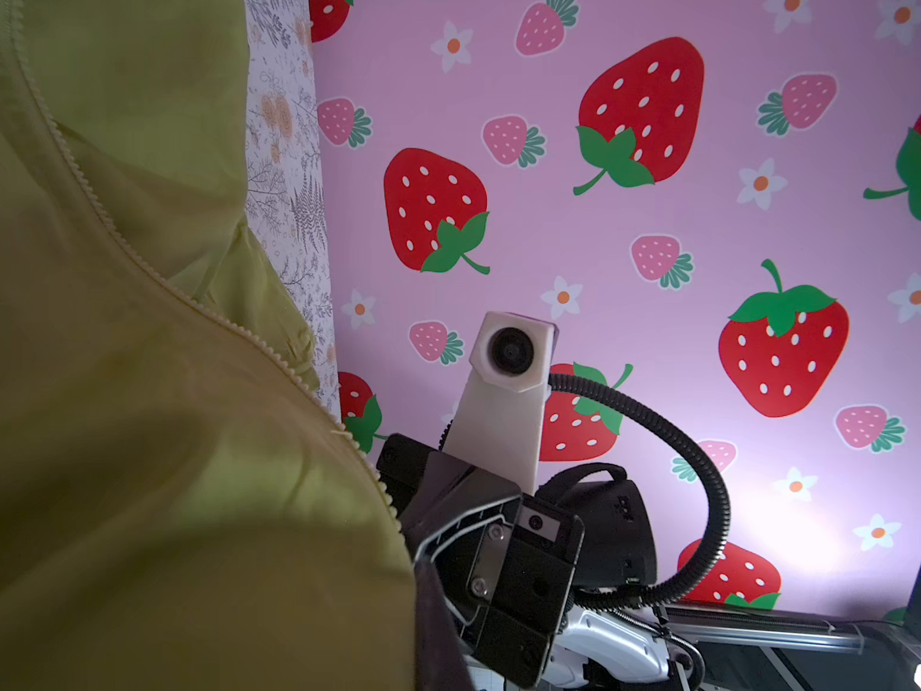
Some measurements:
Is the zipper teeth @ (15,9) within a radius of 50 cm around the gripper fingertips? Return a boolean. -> True
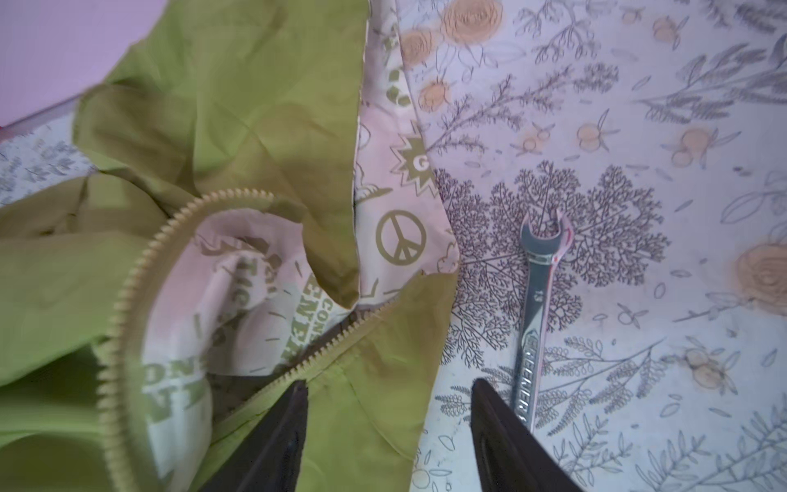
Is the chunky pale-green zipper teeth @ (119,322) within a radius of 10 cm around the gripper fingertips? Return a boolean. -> True
